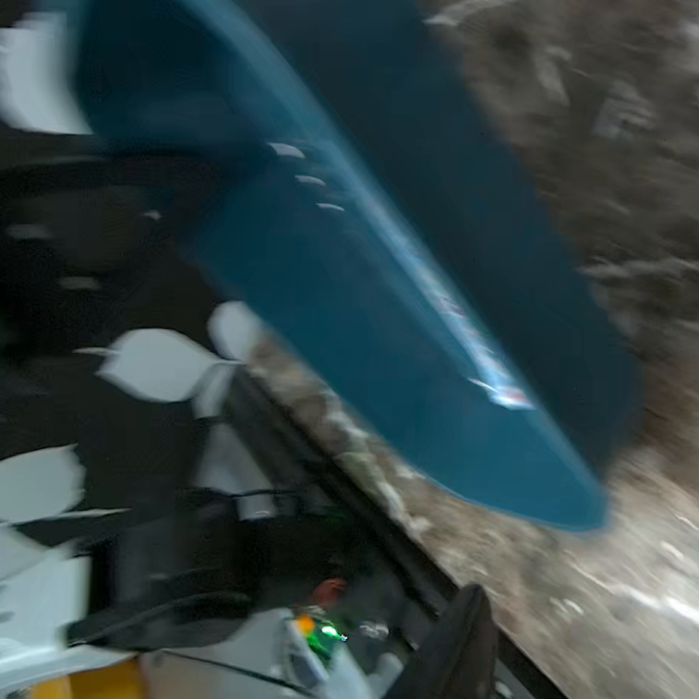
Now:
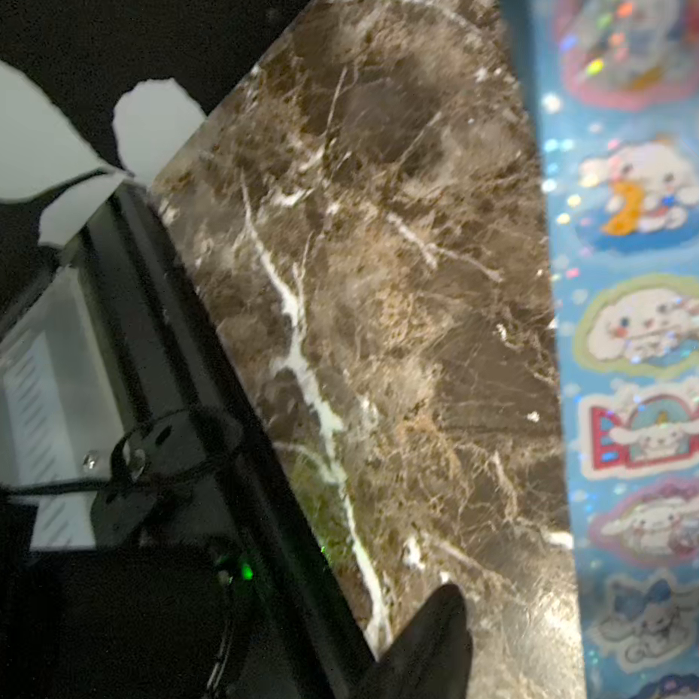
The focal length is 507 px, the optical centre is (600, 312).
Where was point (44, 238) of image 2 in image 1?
[202, 414]
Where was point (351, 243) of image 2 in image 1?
hidden
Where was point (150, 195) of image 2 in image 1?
[250, 366]
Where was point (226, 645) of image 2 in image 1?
[338, 549]
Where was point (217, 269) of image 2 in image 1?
[290, 390]
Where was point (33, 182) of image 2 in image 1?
[187, 386]
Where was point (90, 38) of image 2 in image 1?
[191, 296]
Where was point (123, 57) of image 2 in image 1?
[209, 298]
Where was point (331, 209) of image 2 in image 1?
hidden
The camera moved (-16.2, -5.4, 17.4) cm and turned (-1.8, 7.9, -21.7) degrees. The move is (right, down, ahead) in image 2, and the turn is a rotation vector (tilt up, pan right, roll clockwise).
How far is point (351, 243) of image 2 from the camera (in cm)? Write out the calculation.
Match in image 1: hidden, so can't triangulate
Depth by eye ≈ 25.8 cm
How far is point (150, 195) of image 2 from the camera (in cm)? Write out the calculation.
Match in image 1: (250, 366)
Lens distortion: small
Without the rotation = (250, 366) rotated by (1.8, -7.9, 21.7) degrees = (145, 193)
Disparity in x = 145 − 150 = -5 px, too small to triangulate
Depth by eye ≈ 34.2 cm
